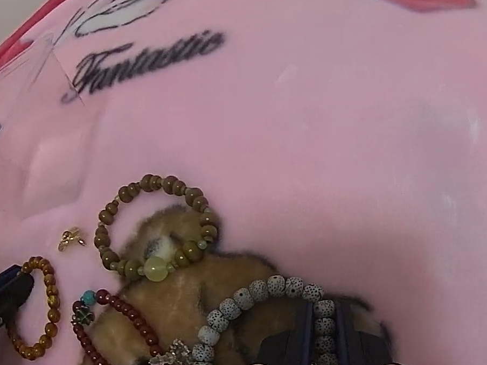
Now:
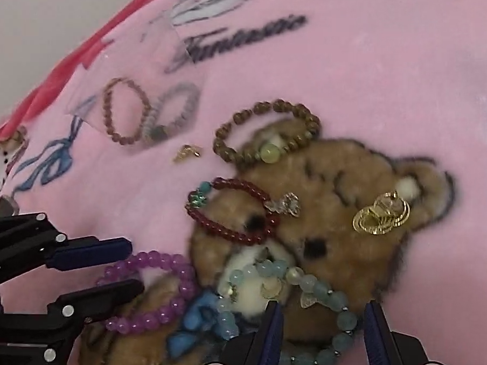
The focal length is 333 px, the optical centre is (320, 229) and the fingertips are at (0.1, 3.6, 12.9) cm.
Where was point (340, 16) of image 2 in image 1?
[266, 37]
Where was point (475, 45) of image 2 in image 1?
[442, 99]
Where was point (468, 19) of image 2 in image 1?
[436, 54]
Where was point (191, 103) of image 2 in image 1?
[82, 156]
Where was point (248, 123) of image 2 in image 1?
[135, 205]
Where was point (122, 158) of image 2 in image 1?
[15, 220]
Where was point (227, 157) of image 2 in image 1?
[108, 265]
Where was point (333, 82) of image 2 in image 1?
[242, 148]
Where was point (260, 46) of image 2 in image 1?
[164, 75]
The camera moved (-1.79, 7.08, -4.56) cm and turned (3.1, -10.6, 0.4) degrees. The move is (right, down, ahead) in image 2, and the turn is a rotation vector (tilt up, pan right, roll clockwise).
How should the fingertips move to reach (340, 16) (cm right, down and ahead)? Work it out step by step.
Match in image 1: (266, 37)
Lens distortion: too large to triangulate
Estimated depth ≈ 25.0 cm
Right of the camera ≈ 1.7 cm
Down from the camera ≈ -18.9 cm
Offset = (right, down, depth) − fingertips = (1.7, -18.9, 25.0) − (0.1, 3.6, 12.9) = (1.6, -22.5, 12.1) cm
Between the fingers? no
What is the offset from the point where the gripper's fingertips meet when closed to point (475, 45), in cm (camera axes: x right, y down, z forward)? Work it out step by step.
Match in image 1: (442, 99)
Lens distortion: too large to triangulate
Estimated depth ≈ 18.9 cm
Right of the camera ≈ 10.9 cm
Down from the camera ≈ -13.0 cm
Offset = (right, down, depth) − fingertips = (10.9, -13.0, 18.9) − (0.1, 3.6, 12.9) = (10.8, -16.6, 6.0) cm
Between the fingers? no
